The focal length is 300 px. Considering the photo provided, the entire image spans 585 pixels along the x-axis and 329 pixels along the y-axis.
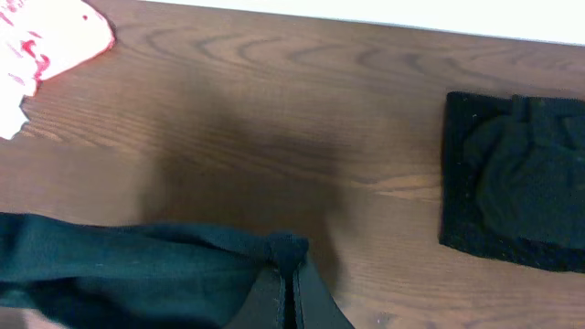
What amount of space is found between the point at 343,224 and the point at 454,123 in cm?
24.7

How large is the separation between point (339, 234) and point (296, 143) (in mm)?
173

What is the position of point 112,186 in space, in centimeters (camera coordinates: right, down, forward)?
(-31.9, 4.3, 53.1)

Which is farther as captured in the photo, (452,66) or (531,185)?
(452,66)

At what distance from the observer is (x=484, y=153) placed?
1.404ft

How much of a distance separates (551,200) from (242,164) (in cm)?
45.8

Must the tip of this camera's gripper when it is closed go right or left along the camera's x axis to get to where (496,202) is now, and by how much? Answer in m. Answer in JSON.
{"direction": "right", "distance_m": 0.288}

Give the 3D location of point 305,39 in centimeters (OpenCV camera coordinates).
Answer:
(3.2, -24.9, 59.7)

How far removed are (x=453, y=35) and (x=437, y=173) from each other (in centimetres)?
28.9

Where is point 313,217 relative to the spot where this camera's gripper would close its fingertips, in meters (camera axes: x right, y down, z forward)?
(0.039, 0.057, 0.400)

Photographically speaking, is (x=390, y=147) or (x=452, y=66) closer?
(x=390, y=147)

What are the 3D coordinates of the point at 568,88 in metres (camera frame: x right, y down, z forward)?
(0.505, -0.136, 0.534)

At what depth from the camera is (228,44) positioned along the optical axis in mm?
605

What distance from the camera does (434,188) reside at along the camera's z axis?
496 mm

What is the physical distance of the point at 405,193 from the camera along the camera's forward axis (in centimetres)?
49.7

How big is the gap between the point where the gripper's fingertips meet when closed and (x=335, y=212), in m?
0.41

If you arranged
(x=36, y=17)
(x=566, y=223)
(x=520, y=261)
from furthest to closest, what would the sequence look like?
1. (x=36, y=17)
2. (x=520, y=261)
3. (x=566, y=223)

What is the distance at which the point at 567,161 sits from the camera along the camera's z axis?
402mm

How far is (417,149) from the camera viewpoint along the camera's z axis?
518mm

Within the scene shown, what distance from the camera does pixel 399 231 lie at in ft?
1.58

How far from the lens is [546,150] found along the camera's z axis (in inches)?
16.10

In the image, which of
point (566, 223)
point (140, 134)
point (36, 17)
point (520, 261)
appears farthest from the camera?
point (36, 17)

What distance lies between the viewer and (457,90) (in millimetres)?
545

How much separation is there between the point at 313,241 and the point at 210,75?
0.37 metres

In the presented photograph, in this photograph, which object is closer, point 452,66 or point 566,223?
point 566,223

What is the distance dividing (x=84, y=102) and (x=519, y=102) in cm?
77.6

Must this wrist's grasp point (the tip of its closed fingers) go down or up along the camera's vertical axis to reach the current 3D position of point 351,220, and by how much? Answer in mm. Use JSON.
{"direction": "down", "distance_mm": 60}
